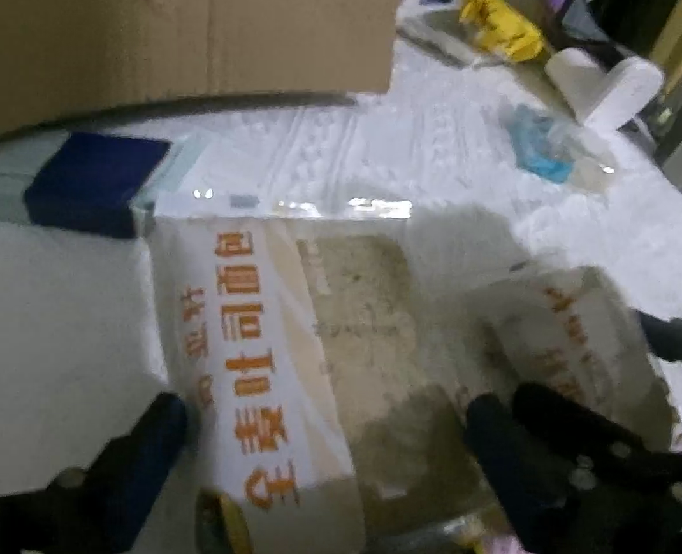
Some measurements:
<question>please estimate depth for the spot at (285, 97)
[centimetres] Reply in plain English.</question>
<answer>The depth is 22.8 cm.</answer>
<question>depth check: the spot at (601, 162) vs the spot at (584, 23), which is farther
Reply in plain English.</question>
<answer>It's the spot at (584, 23).</answer>
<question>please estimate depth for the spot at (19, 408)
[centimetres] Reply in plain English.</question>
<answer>The spot at (19, 408) sits about 9.8 cm away.</answer>
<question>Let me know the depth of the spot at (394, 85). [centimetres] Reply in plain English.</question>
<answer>About 26.8 cm.</answer>
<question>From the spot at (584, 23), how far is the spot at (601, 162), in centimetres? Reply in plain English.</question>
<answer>About 25.8 cm, straight-line.</answer>
